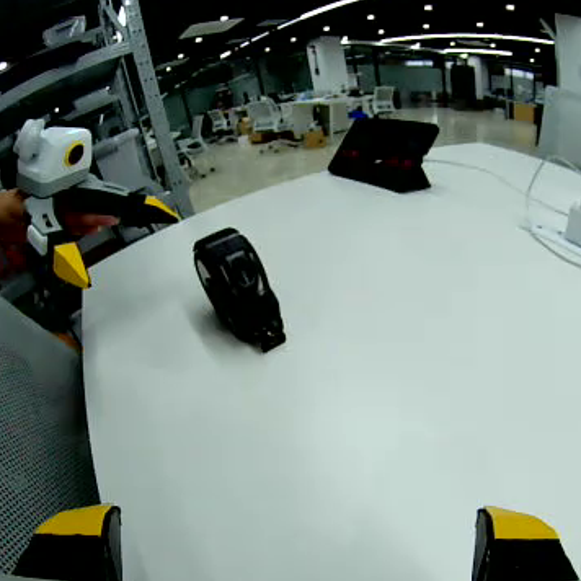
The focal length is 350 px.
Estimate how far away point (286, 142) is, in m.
3.921
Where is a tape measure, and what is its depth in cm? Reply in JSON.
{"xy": [239, 288], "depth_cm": 27.4}
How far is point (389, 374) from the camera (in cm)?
24.2
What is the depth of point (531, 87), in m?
3.136
